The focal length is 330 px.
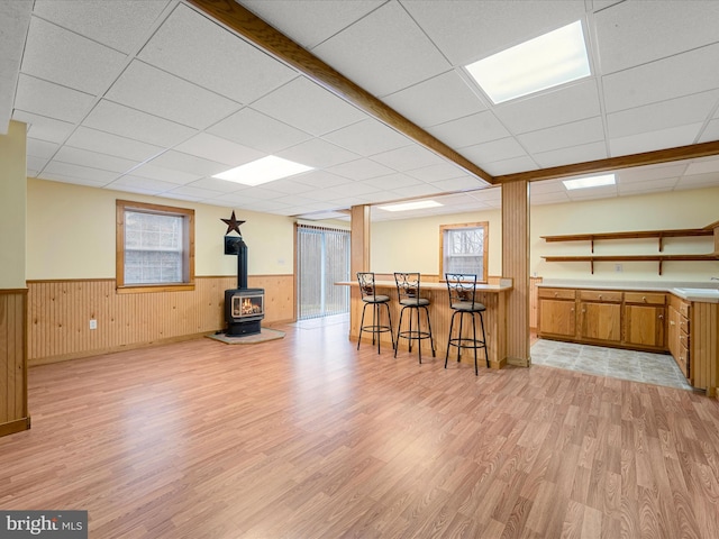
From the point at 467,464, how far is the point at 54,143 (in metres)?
4.27

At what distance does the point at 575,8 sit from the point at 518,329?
137 inches

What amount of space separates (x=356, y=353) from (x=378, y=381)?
4.02 ft

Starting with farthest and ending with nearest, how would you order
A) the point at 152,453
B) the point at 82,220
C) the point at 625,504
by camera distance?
the point at 82,220
the point at 152,453
the point at 625,504

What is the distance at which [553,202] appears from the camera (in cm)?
585

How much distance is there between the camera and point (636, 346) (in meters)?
4.80

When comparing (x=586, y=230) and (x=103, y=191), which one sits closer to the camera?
(x=103, y=191)

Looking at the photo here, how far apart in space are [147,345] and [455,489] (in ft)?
16.7

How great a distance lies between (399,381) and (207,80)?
10.3 ft

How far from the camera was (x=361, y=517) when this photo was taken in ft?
5.48

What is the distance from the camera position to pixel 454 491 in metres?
1.85

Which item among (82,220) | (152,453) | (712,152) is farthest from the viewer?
(82,220)

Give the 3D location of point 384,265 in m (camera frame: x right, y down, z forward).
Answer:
(0.65, -0.10, 8.57)

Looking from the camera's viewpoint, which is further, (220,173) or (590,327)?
(590,327)

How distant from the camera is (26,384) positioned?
8.54ft

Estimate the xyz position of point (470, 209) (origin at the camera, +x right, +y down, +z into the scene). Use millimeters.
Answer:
(2206, -1198, 6641)

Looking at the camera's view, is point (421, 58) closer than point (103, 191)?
Yes

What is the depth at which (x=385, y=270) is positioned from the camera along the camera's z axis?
8539 mm

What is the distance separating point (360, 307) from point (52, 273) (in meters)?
4.24

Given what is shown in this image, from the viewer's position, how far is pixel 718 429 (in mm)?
2516

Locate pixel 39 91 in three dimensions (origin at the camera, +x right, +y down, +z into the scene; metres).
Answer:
(-2.04, -1.14, 2.12)

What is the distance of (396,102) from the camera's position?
7.85 ft

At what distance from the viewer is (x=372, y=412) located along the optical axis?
9.29 ft
